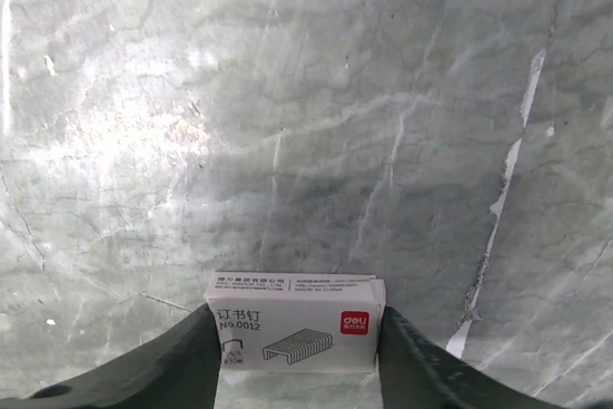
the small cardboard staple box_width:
31mm.
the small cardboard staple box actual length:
50mm.
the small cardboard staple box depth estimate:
133mm.
